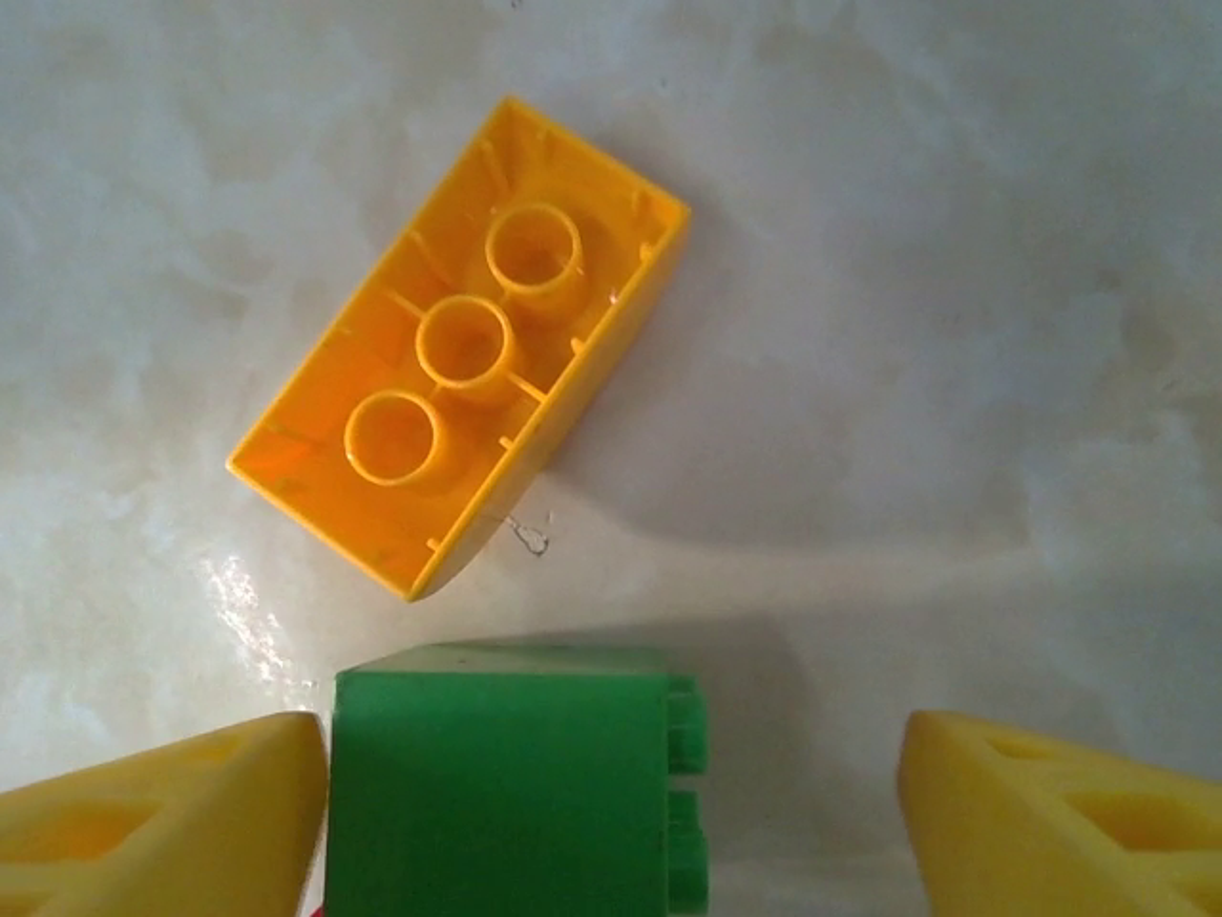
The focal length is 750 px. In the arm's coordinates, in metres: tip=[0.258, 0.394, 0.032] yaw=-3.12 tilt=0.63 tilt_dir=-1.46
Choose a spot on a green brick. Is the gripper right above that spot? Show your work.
Green brick: at (506, 784)
Spot straight below the gripper: (616, 750)
Offset right in the picture: about -0.012 m
Offset up in the picture: about -0.002 m
Picture right, in the arm's axes = (cos(yaw), sin(yaw)) = (cos(-3.12), sin(-3.12)) = (-1.000, -0.022)
Picture up, in the arm's axes = (-sin(yaw), cos(yaw)) = (0.022, -1.000)
Move = offset right * picture right + offset up * picture up = -0.012 * (-1.000, -0.022) + (-0.002) * (0.022, -1.000) = (0.012, 0.002) m
Target = tip + move = (0.258, 0.394) + (0.012, 0.002) = (0.270, 0.396) m
Length of the move = sqrt(0.012^2 + 0.002^2) = 0.012 m
Lined up (within 0.02 m)? 0.012 < 0.02, so yes
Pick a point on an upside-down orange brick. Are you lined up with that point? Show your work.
Upside-down orange brick: at (459, 344)
Spot straight below the gripper: (616, 750)
Offset right in the picture: about -0.022 m
Offset up in the picture: about 0.053 m
Picture right, in the arm's axes = (cos(yaw), sin(yaw)) = (cos(-3.12), sin(-3.12)) = (-1.000, -0.022)
Picture up, in the arm's axes = (-sin(yaw), cos(yaw)) = (0.022, -1.000)
Move = offset right * picture right + offset up * picture up = -0.022 * (-1.000, -0.022) + 0.053 * (0.022, -1.000) = (0.023, -0.053) m
Target = tip + move = (0.258, 0.394) + (0.023, -0.053) = (0.281, 0.341) m
Length of the move = sqrt(0.023^2 + (-0.053)^2) = 0.058 m
Lined up (within 0.02 m)? 0.058 >= 0.02, so no
